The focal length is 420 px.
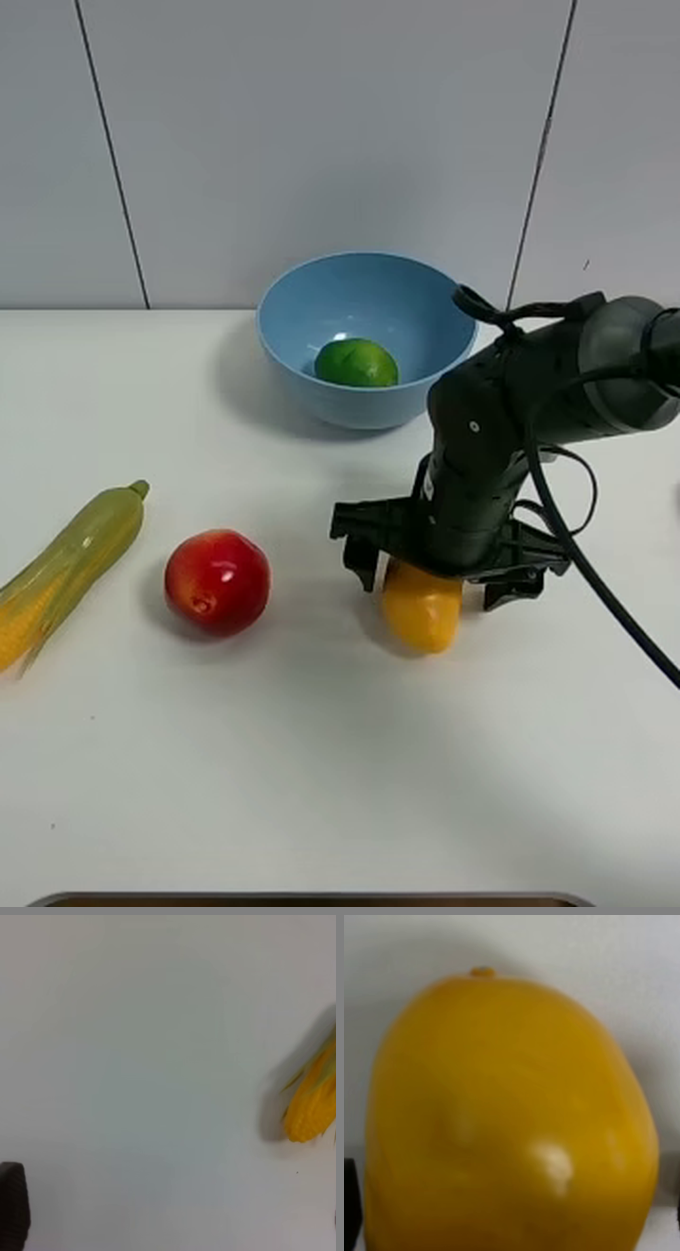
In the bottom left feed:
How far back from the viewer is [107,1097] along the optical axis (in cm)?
40.3

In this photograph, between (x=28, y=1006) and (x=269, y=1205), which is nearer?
(x=269, y=1205)

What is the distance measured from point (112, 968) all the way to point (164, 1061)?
0.434 feet

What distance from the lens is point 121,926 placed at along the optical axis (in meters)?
0.505

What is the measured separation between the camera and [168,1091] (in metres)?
0.408

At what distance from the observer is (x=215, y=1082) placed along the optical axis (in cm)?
41.4

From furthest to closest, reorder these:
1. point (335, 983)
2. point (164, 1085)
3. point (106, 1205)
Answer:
1. point (335, 983)
2. point (164, 1085)
3. point (106, 1205)

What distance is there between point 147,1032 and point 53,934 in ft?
0.580

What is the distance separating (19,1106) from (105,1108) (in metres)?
0.080

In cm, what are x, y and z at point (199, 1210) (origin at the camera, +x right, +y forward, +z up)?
(2.6, 35.1, -10.5)

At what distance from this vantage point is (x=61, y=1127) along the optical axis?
0.386 m

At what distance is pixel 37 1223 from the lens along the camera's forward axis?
1.119ft

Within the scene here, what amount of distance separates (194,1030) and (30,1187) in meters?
0.219

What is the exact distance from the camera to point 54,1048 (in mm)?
430

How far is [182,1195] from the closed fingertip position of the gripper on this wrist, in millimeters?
242

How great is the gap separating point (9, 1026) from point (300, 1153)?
0.314m

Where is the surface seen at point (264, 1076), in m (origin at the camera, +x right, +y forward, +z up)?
(0.095, 0.418, 0.007)

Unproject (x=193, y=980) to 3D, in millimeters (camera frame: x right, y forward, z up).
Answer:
(27, 468, 113)

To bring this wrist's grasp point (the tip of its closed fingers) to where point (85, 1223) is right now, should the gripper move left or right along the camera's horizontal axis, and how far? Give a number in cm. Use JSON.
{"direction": "left", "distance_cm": 7.0}

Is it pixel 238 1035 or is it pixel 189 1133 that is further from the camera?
pixel 238 1035

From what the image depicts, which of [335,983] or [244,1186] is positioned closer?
[244,1186]

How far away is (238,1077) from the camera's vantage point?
41.7 centimetres

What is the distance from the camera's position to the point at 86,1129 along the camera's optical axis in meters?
0.386

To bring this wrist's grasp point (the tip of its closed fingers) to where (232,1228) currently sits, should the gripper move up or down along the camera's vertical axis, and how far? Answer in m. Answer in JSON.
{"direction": "down", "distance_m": 0.087}

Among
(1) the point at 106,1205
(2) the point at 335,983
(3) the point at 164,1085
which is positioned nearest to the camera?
(1) the point at 106,1205

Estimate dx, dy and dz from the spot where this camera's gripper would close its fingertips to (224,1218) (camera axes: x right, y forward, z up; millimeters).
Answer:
(42, 225, -80)

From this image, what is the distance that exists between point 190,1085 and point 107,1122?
0.288 feet
